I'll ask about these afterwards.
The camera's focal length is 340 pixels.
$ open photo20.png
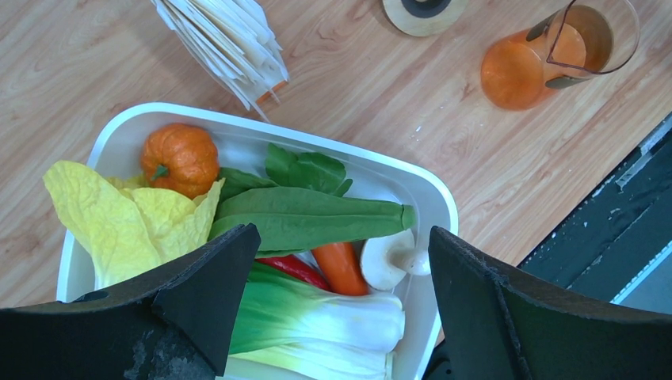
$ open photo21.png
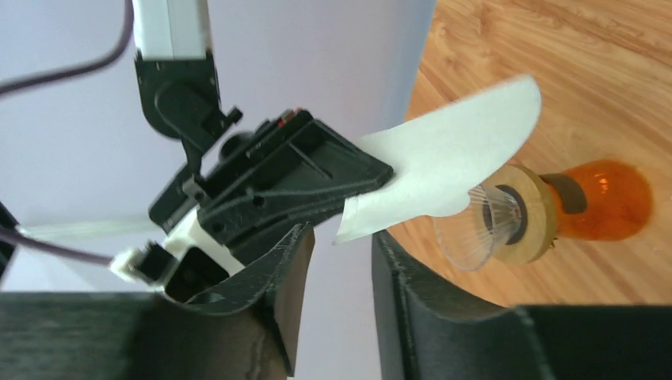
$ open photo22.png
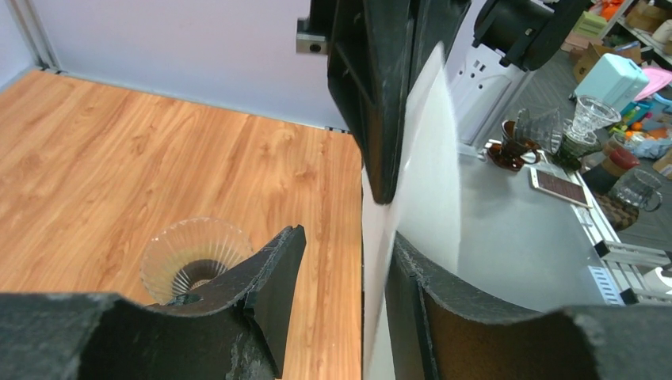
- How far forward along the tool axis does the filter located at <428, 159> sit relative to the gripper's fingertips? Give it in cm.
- 0.6 centimetres.
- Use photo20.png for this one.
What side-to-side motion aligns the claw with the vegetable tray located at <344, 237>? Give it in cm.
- Right: 0.3 centimetres.
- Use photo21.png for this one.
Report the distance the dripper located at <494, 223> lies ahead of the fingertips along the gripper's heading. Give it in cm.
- 10.4 centimetres.
